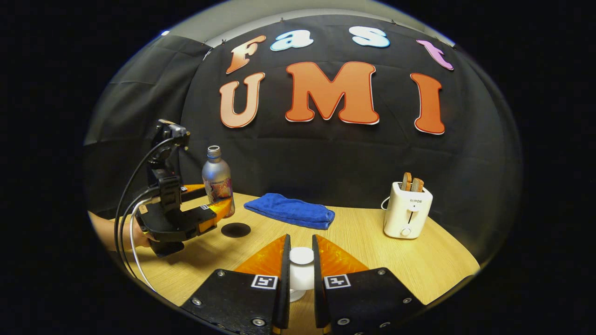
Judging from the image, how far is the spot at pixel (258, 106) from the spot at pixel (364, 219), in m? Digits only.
0.700
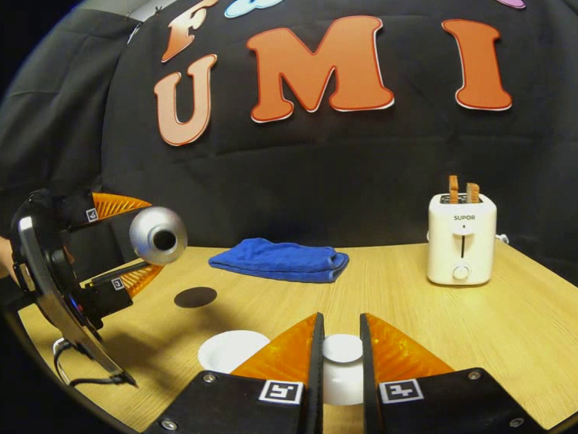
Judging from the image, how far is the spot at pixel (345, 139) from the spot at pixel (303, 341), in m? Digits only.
0.531
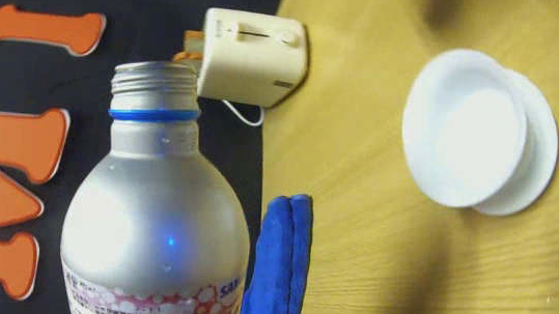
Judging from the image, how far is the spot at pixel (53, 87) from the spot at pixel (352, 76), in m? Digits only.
0.517
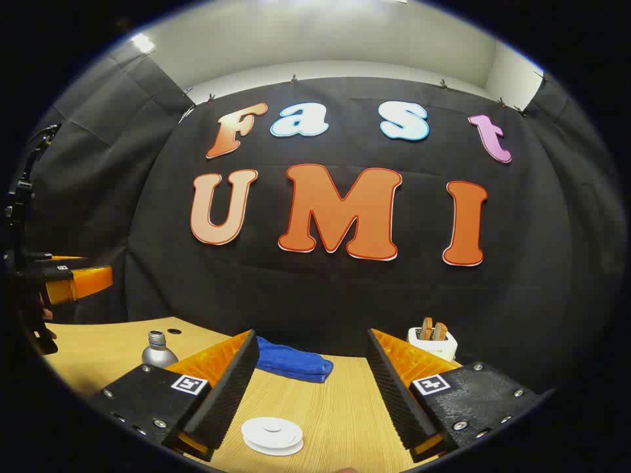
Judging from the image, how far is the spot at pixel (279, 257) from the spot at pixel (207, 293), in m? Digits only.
0.332
